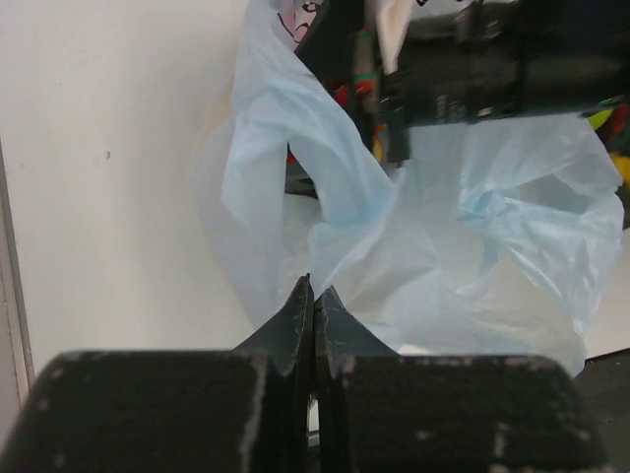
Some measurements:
| depth to pixel (118, 284) | 388 mm |
| true distance pixel (149, 371) to pixel (55, 211) | 440 mm |
| distance camera to pixel (149, 371) | 34 mm |
| pixel (176, 362) → pixel (127, 366) length | 4 mm |
| measured depth of pixel (127, 366) | 34 mm |
| which nearer pixel (176, 362) or pixel (142, 178) | pixel (176, 362) |
| pixel (15, 414) z-depth | 386 mm |
| depth of pixel (55, 211) | 390 mm |
